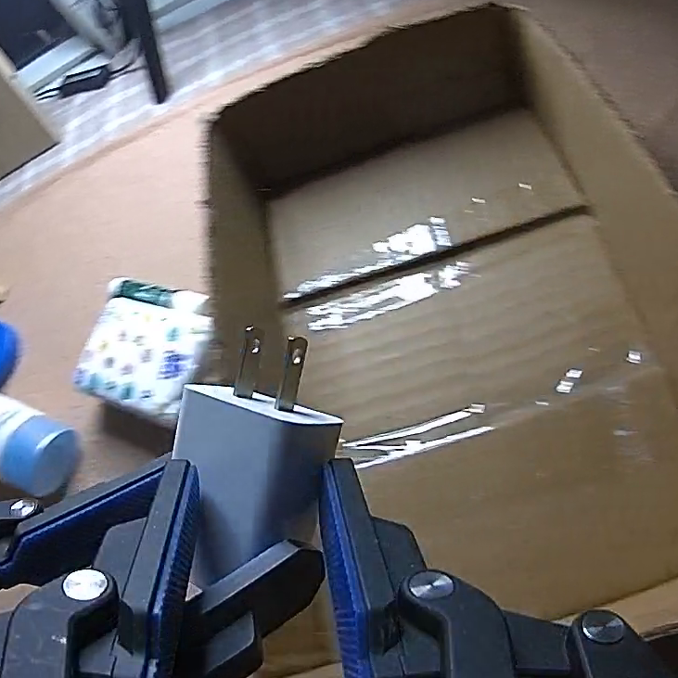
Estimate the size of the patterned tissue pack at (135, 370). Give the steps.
Real span ≈ 5.4 cm
Edge pixels: (119, 407), (163, 306)
Span in pixels = √((163 − 119)² + (407 − 306)²) = 110 px
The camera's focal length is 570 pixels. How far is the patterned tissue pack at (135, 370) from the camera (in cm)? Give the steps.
Depth = focal length × real span / span in pixels = 570 × 5.4 / 110 = 28.0 cm
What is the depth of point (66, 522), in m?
0.127
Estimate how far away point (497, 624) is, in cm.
6.8
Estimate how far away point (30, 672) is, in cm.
6.0
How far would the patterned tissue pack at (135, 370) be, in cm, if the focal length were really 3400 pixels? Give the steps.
Depth = focal length × real span / span in pixels = 3400 × 5.4 / 110 = 166.9 cm
